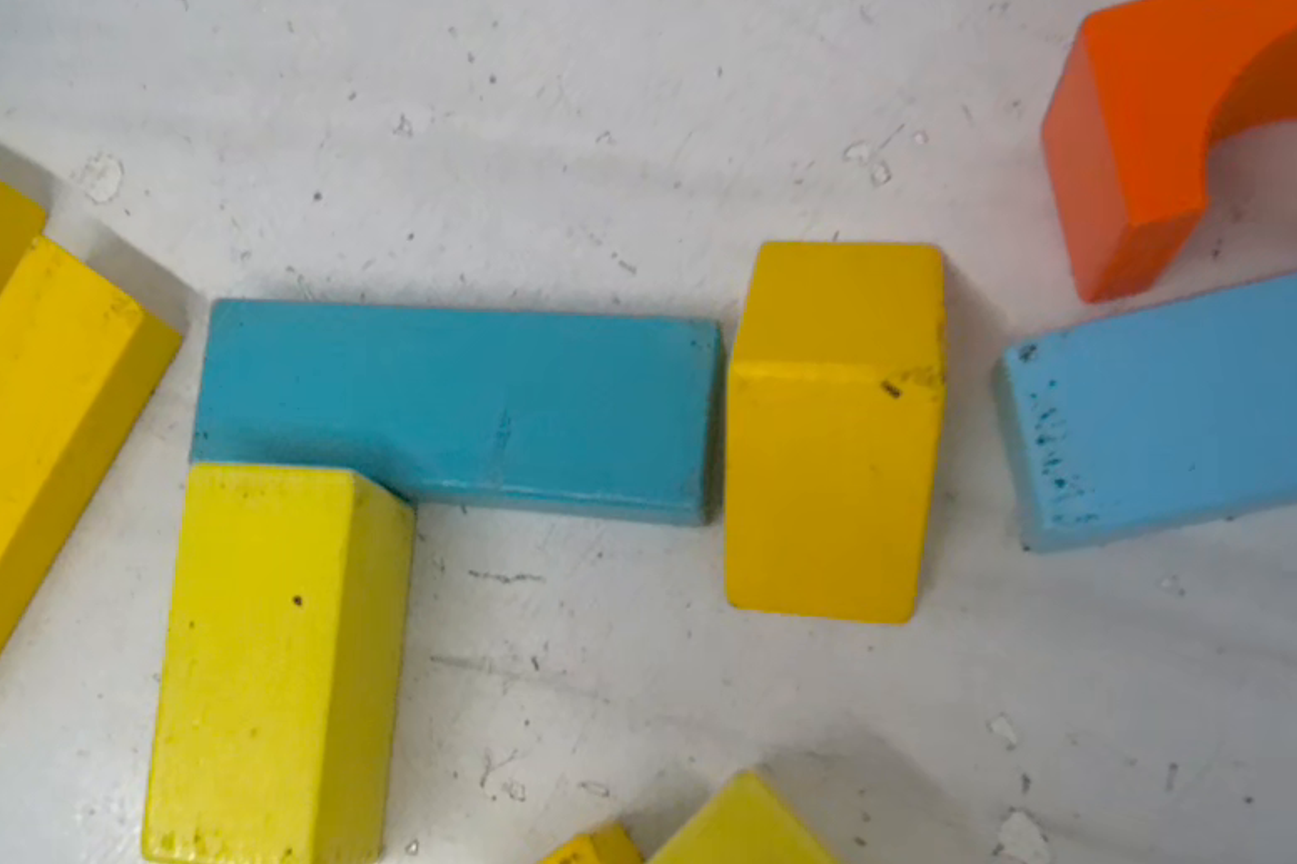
In pixel coordinates where y counts downward from the top row, which of the cube located at [833, 430] or the short bar located at [278, 664] has the smaller y value?
the cube
If the picture were gradually cropped from its left side, which of the teal bar located at [465, 405] or the cube located at [833, 430] would survive longer?
the cube
If the robot turned its wrist camera as little as possible so that the short bar located at [278, 664] ended up dead centre, would it turn left or right?
left
Panning a tight window horizontally from the teal bar located at [465, 405] toward the cube located at [833, 430]: is that a pan to the left or right?
right
Should the camera swing left or right to carry the short bar located at [278, 664] away from the centre of the view?
right
